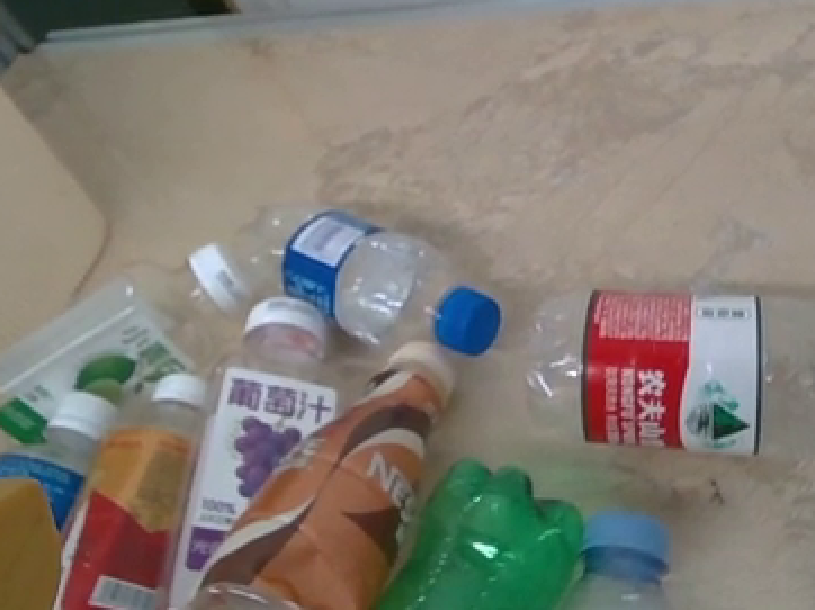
Splitting the image with a vertical line between the red-labelled bottle located at (x=746, y=374) and the green bottle located at (x=455, y=593), is the red-labelled bottle located at (x=746, y=374) in the right or left part? Return JSON.
Answer:
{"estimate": "right"}
One person says the red-labelled bottle located at (x=746, y=374) is left of the green bottle located at (x=455, y=593) in the camera view; another says right. Which word did the mistaken person use: right or left? Return JSON.
Answer:
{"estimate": "left"}
Suppose the photo is turned upside down. Does the red-labelled bottle located at (x=746, y=374) end up nearer the top than the green bottle located at (x=455, y=593)? Return JSON.
Answer:
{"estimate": "no"}
